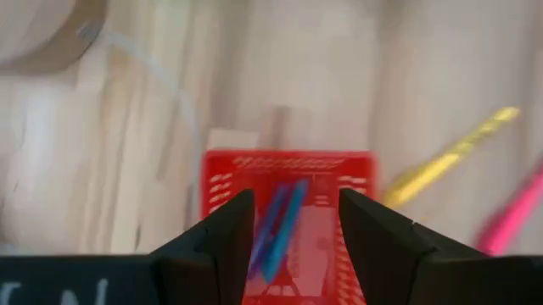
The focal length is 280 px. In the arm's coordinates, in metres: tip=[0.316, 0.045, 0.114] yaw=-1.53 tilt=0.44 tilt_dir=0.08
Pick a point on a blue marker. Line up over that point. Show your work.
Blue marker: pixel (284, 222)
Going straight down, the gripper lands at: (289, 191)
Gap right in the picture ≈ -0.005 m
Gap up in the picture ≈ -0.025 m
Picture right, in the arm's axes = (cos(yaw), sin(yaw)) = (cos(-1.53), sin(-1.53)) = (0.041, -0.999)
Picture up, in the arm's axes = (-sin(yaw), cos(yaw)) = (0.999, 0.041)
Move = gap right × picture right + gap up × picture up = -0.005 × (0.041, -0.999) + (-0.025) × (0.999, 0.041) = (-0.025, 0.004) m
New position = tip + move = (0.316, 0.045) + (-0.025, 0.004) = (0.291, 0.049) m
Length of the move = √((-0.025)² + 0.004²) = 0.025 m
Lined up before moving (within 0.02 m)? 0.025 ≥ 0.02, so no
